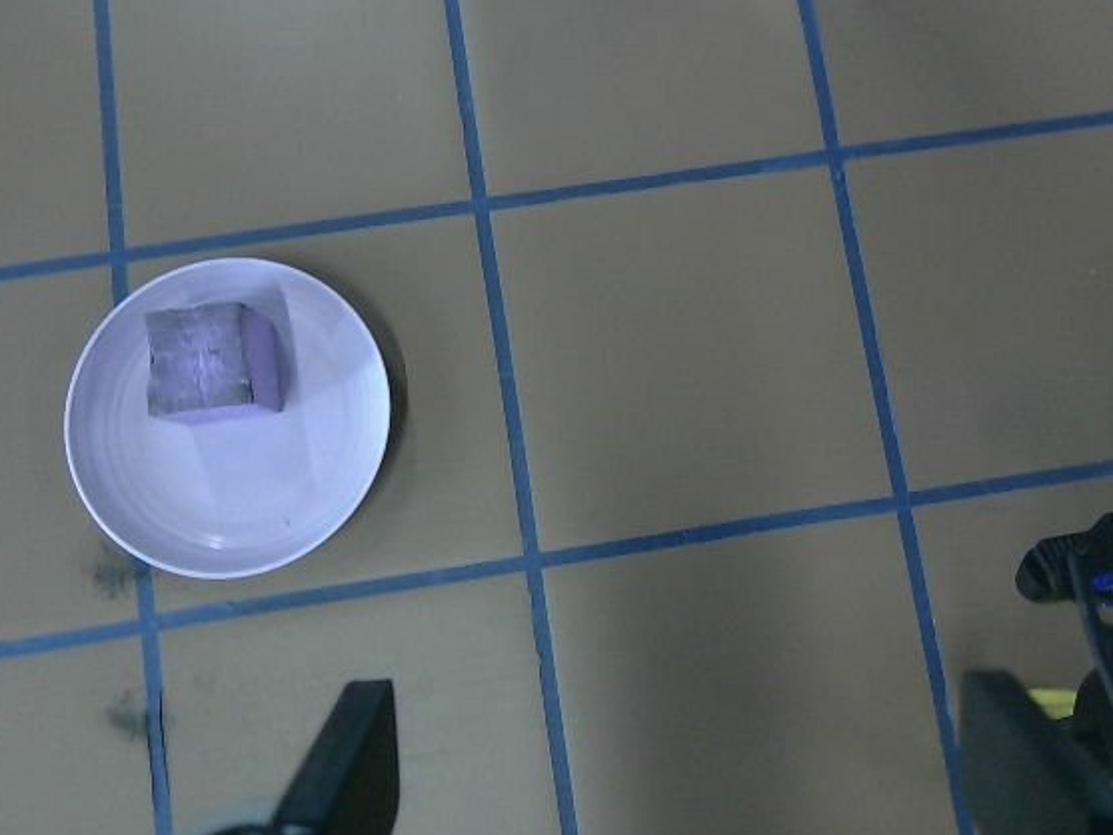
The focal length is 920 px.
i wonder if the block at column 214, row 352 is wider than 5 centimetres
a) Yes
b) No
a) Yes
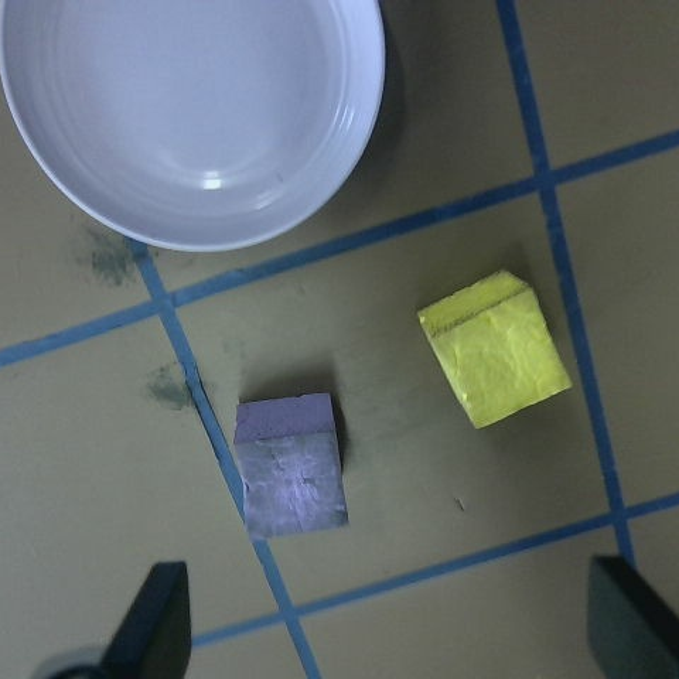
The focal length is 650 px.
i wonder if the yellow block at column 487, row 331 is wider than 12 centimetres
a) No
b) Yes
a) No
